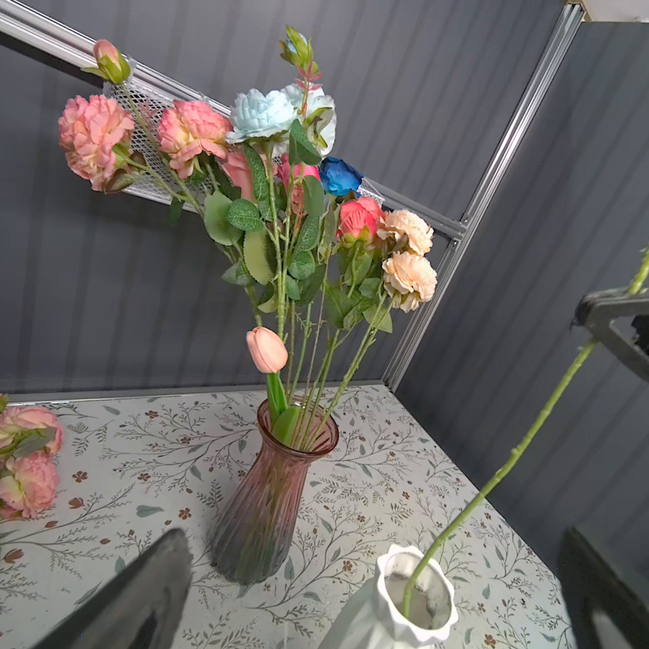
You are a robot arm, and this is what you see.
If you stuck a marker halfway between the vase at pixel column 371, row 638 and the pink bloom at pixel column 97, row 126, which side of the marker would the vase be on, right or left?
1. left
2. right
2

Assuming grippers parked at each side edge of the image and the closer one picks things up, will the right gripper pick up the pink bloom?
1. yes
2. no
2

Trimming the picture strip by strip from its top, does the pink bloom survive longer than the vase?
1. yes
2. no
2

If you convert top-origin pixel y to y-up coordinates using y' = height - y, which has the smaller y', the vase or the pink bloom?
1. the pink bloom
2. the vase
2

